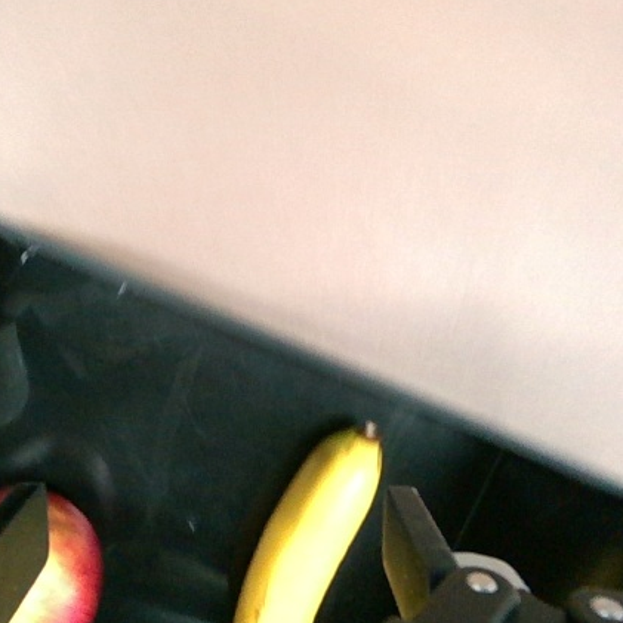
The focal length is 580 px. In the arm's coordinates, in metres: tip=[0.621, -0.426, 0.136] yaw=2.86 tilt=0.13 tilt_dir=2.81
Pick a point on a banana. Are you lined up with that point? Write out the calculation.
Banana: pixel (311, 530)
Going straight down, the gripper lands at: (199, 395)
Error right in the picture ≈ 0.050 m
Error up in the picture ≈ -0.058 m
Picture right, in the arm's axes = (cos(yaw), sin(yaw)) = (cos(2.86), sin(2.86)) = (-0.961, 0.278)
Picture up, in the arm's axes = (-sin(yaw), cos(yaw)) = (-0.278, -0.961)
Move = error right * picture right + error up * picture up = 0.050 * (-0.961, 0.278) + (-0.058) * (-0.278, -0.961) = (-0.032, 0.070) m
Goal = tip + move = (0.621, -0.426) + (-0.032, 0.070) = (0.589, -0.356) m
Length of the move = sqrt((-0.032)^2 + 0.070^2) = 0.077 m
Lined up (within 0.02 m)? 0.077 >= 0.02, so no
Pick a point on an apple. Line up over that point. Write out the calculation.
Apple: pixel (55, 616)
Going straight down, the gripper lands at: (199, 395)
Error right in the picture ≈ -0.065 m
Error up in the picture ≈ -0.076 m
Picture right, in the arm's axes = (cos(yaw), sin(yaw)) = (cos(2.86), sin(2.86)) = (-0.961, 0.278)
Picture up, in the arm's axes = (-sin(yaw), cos(yaw)) = (-0.278, -0.961)
Move = error right * picture right + error up * picture up = -0.065 * (-0.961, 0.278) + (-0.076) * (-0.278, -0.961) = (0.084, 0.055) m
Goal = tip + move = (0.621, -0.426) + (0.084, 0.055) = (0.705, -0.371) m
Length of the move = sqrt(0.084^2 + 0.055^2) = 0.100 m
Already lined up (within 0.02 m)? 0.100 >= 0.02, so no
